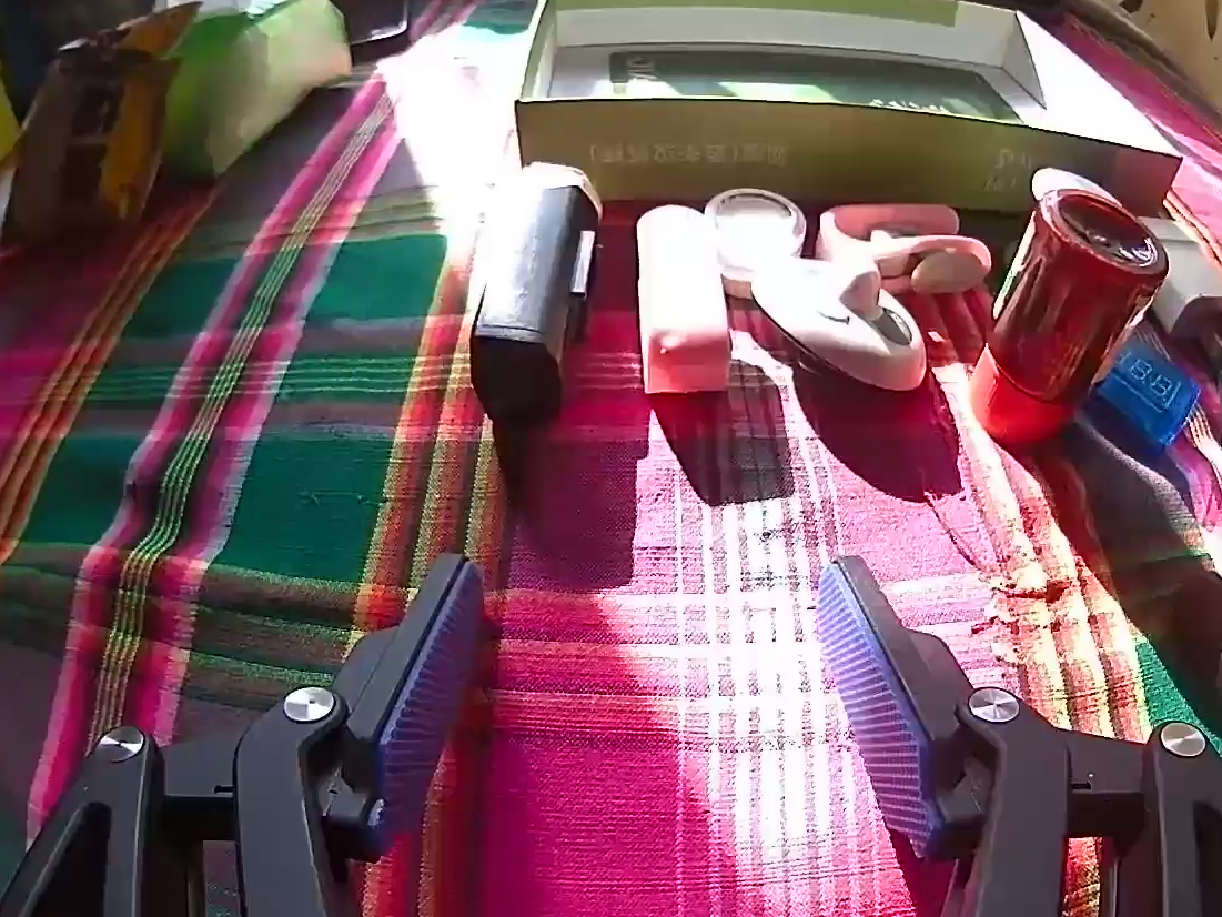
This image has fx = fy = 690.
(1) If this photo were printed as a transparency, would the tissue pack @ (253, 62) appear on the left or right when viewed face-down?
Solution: right
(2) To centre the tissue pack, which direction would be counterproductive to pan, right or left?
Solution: right
